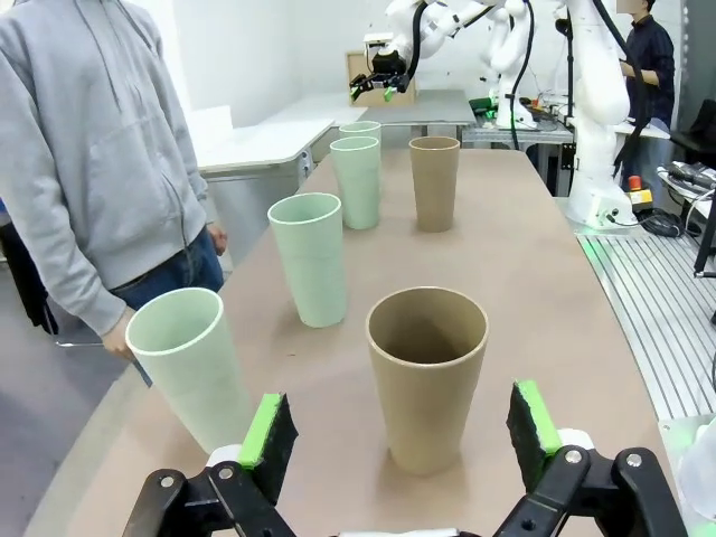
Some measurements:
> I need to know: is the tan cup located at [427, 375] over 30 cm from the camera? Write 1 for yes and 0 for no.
0
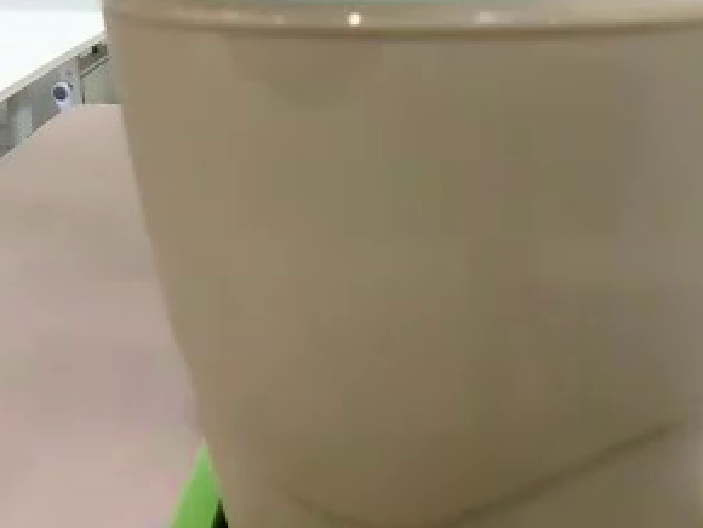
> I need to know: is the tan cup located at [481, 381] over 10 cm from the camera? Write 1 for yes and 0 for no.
0
